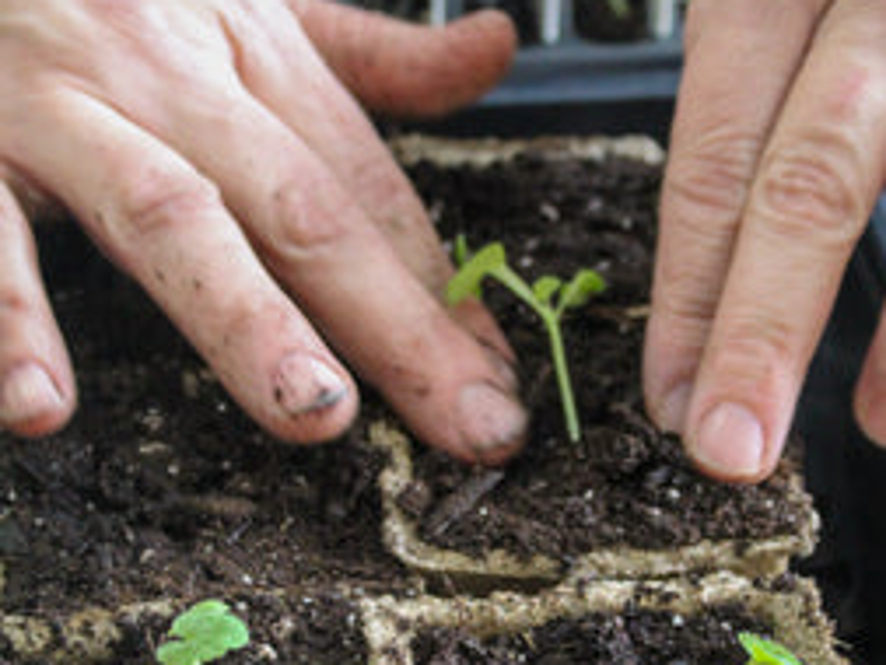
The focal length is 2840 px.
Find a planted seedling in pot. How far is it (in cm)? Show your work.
Location: (541, 306)
Edges: (460, 243), (579, 439)
Size in the image = sqrt((579 - 460)^2 + (439 - 243)^2) = 229 px
Real size ≈ 3.5 cm
Depth = focal length * real size / size in the image = 2840 * 3.5 / 229 = 43.4 cm
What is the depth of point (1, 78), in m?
0.433
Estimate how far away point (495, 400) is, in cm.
42.9
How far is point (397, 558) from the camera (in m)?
0.414
